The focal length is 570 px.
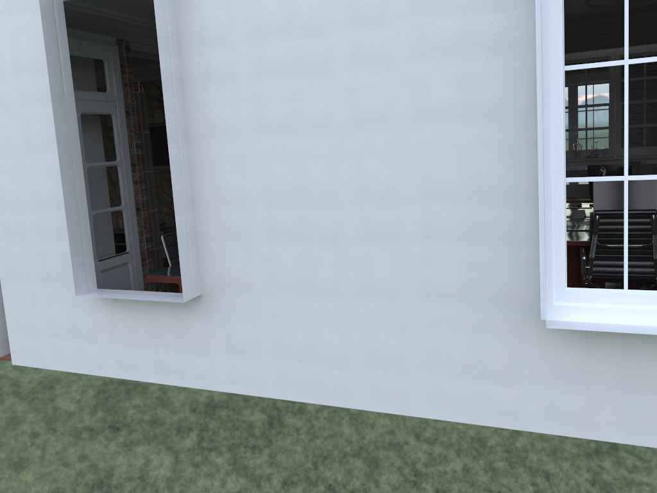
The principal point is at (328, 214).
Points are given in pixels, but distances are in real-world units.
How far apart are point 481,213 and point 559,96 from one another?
0.73 m

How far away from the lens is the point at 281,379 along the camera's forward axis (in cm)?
378

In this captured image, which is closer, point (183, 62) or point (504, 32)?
point (504, 32)

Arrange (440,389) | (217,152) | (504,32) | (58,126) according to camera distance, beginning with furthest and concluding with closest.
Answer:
(58,126) → (217,152) → (440,389) → (504,32)

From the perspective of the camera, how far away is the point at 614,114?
796 centimetres

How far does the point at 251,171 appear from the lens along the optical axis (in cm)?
364

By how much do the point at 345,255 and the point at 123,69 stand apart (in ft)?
11.0

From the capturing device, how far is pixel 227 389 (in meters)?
3.96

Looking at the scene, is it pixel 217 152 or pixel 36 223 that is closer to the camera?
pixel 217 152

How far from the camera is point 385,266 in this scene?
3.38 meters

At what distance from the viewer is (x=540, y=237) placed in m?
2.90

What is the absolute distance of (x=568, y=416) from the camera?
3.10 meters

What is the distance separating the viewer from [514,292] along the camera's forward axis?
3.12m

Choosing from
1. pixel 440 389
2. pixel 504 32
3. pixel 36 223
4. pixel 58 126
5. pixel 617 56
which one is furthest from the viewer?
pixel 617 56

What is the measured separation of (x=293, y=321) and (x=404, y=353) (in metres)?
0.75

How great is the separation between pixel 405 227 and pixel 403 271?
10.4 inches

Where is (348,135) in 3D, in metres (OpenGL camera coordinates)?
(0.12, 0.47, -3.36)

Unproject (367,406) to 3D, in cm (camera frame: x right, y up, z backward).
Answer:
(24, -120, -356)

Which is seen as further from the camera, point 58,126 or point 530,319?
point 58,126

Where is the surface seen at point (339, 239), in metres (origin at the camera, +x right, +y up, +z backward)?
(0.07, -0.15, -3.47)

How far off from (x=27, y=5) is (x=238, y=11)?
179 cm

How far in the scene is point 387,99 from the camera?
3.24m

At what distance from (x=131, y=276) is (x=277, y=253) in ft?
8.42
